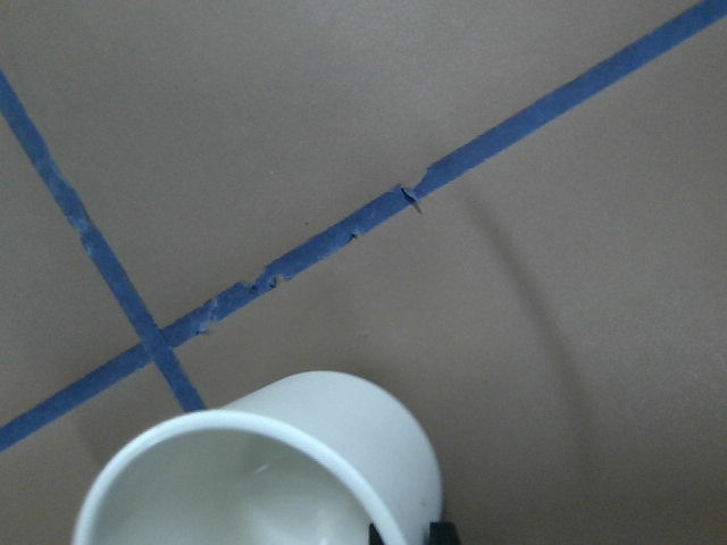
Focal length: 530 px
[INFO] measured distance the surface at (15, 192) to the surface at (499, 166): 21cm
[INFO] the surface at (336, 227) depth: 22cm
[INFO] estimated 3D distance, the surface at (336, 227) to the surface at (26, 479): 18cm
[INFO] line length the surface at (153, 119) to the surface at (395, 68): 10cm
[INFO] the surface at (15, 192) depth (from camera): 23cm
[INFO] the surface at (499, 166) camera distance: 21cm
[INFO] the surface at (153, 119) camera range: 22cm
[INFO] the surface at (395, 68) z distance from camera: 21cm
